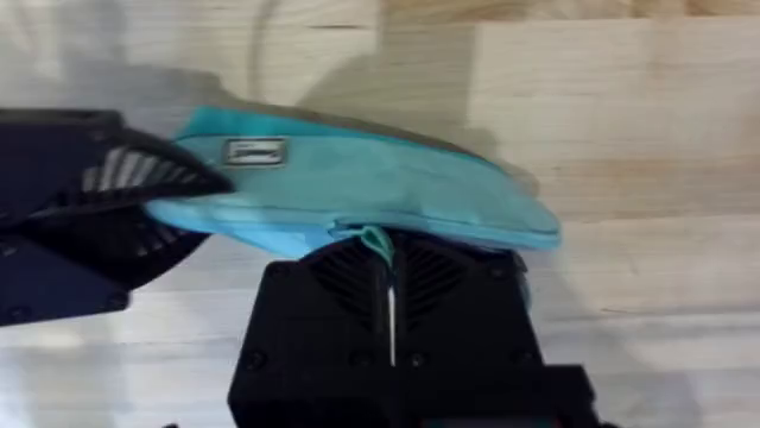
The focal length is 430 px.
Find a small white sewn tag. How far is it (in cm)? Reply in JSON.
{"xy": [249, 150], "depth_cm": 24.6}
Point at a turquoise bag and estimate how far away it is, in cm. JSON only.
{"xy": [328, 180], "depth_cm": 22.4}
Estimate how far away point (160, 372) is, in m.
0.354
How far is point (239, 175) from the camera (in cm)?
22.8
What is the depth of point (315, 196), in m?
0.219
